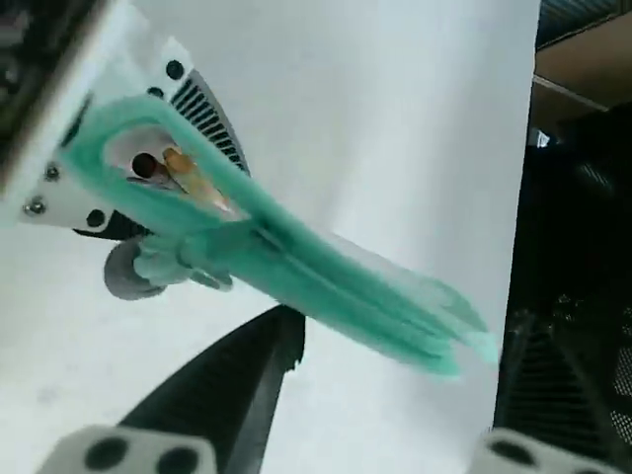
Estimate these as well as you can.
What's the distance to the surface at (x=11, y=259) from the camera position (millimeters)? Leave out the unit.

249

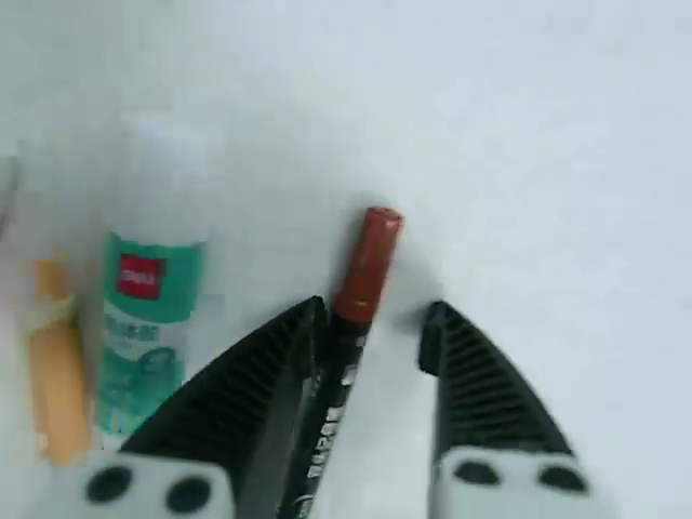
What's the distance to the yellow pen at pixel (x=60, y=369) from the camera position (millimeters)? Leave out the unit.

114

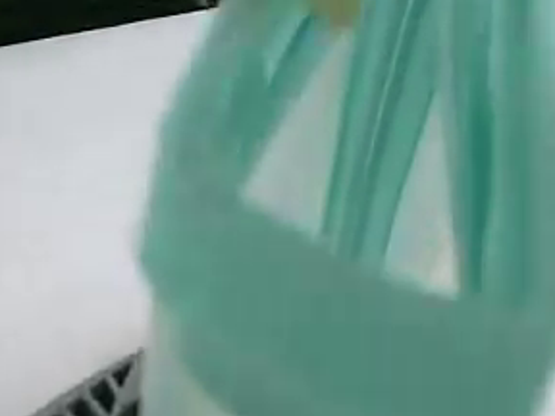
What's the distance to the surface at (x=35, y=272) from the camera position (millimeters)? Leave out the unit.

340

